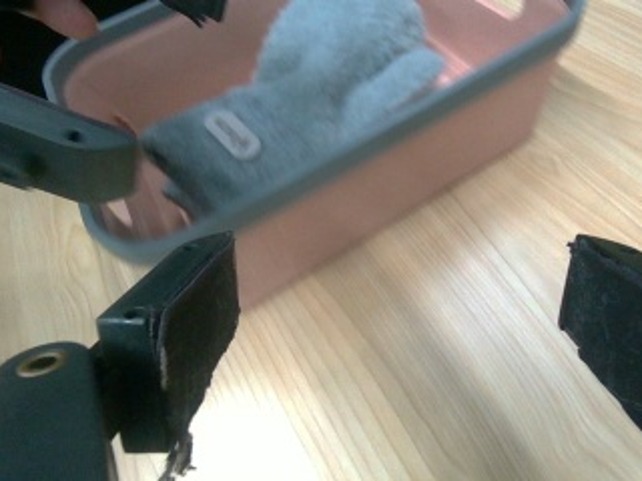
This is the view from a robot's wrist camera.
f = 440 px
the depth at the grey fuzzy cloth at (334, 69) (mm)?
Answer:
about 253 mm
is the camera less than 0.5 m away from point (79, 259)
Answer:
yep
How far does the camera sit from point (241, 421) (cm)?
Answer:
about 22.2 cm
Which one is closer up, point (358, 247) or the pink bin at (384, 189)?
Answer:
the pink bin at (384, 189)
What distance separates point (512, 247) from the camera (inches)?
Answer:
about 9.4 in
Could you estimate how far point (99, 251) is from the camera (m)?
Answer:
about 0.299 m
